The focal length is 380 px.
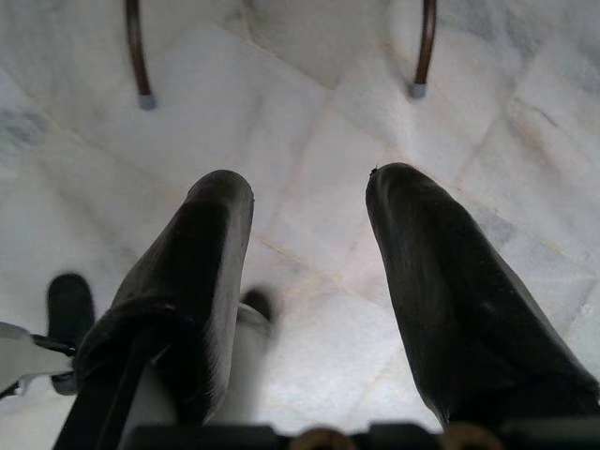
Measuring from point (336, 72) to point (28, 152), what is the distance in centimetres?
52.7

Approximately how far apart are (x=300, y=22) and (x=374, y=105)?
191mm

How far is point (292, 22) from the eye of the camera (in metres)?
0.64

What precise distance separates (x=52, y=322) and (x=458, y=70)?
0.80 metres

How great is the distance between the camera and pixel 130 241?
621 mm

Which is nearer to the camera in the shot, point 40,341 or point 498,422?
point 498,422

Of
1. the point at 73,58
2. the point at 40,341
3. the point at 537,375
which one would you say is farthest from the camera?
the point at 73,58

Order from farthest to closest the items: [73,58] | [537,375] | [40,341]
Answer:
[73,58], [40,341], [537,375]

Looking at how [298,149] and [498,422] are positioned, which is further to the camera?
[298,149]

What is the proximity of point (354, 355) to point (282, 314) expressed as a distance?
0.470ft

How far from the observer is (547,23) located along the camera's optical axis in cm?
67.1

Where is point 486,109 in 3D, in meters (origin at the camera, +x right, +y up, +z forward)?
(0.333, 0.195, 0.662)

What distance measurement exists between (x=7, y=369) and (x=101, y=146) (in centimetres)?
35.0

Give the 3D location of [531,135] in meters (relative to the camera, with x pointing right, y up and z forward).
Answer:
(0.418, 0.151, 0.668)

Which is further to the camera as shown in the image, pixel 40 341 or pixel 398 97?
pixel 398 97

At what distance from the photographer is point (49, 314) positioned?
597 mm

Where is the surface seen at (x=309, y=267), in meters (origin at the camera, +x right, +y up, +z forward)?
(0.019, -0.082, 0.639)

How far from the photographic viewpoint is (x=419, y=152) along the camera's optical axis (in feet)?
2.14

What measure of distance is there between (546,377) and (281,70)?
643 millimetres

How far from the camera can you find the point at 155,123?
62.4 centimetres

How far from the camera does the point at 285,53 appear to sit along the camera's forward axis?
639 millimetres

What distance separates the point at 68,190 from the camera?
616mm

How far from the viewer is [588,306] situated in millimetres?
674
